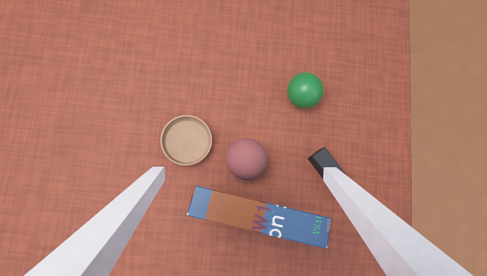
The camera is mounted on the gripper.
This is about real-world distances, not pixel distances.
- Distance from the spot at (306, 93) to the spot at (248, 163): 10 centimetres
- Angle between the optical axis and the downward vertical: 12°
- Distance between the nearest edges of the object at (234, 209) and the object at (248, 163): 2 centimetres
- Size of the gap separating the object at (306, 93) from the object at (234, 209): 11 centimetres
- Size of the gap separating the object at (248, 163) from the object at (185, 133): 2 centimetres
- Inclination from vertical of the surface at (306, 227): 90°
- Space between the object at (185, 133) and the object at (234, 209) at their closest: 3 centimetres
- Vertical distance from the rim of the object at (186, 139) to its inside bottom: 1 centimetre
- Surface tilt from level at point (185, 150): 0°
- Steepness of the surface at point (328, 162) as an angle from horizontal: 0°
